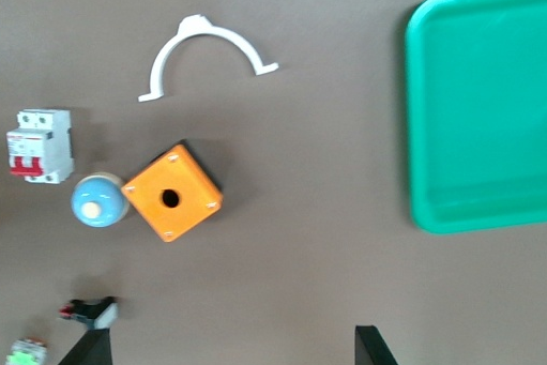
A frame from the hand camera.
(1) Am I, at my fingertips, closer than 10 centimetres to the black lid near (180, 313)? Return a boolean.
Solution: no black lid visible
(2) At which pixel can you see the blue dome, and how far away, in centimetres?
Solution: (95, 199), 46 centimetres
